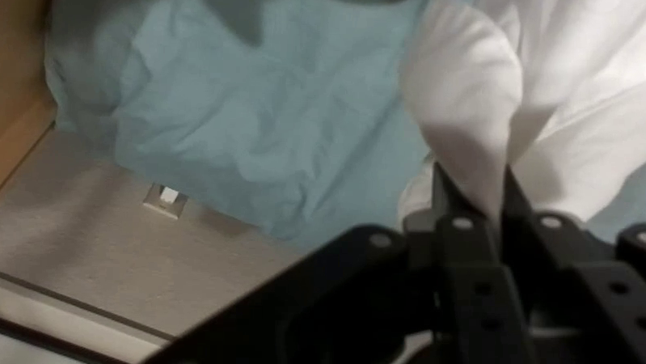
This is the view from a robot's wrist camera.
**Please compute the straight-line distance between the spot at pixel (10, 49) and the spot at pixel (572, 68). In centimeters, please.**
Around 46.0 centimeters

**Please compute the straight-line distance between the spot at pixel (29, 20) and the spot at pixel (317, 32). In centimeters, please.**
Around 23.6 centimeters

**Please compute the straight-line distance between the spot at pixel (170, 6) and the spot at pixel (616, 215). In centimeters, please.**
Around 50.6 centimeters

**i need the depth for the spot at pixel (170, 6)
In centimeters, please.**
Around 51.4 centimeters

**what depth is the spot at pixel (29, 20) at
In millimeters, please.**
Around 502 millimeters

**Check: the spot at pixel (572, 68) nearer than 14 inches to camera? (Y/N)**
Y

